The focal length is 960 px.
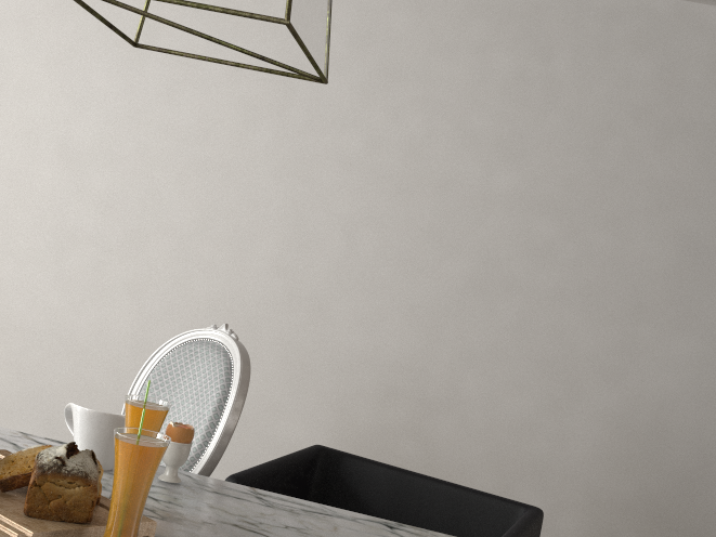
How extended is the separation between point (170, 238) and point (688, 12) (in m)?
2.31

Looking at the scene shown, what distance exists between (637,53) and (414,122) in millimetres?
939

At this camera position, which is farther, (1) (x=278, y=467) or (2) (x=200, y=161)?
(2) (x=200, y=161)

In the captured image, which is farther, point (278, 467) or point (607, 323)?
point (607, 323)

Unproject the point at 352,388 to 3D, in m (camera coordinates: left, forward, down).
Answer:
(0.02, 3.96, 0.49)

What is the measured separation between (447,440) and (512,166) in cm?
115

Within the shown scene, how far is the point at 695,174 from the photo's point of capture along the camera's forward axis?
12.6 ft

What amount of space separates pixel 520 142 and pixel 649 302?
2.72ft

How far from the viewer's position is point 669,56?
3865 mm

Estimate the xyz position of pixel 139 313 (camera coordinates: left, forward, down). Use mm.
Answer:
(927, 4080, 191)

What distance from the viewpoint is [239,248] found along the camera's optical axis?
404 cm

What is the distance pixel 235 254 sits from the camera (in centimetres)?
404

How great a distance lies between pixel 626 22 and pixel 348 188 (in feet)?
4.31

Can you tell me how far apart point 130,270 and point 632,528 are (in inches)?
91.5

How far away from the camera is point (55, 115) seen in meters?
4.16

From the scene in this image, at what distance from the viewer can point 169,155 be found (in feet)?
13.4

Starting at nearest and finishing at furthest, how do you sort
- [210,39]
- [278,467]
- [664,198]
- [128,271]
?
1. [210,39]
2. [278,467]
3. [664,198]
4. [128,271]

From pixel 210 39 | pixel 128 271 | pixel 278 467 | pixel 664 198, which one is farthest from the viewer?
pixel 128 271

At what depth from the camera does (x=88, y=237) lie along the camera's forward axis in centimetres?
412

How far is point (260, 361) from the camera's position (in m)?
4.01

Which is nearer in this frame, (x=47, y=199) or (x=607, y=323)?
(x=607, y=323)

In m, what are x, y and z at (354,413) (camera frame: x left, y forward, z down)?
(0.01, 3.96, 0.60)

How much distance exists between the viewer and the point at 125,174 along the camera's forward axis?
4.11 meters
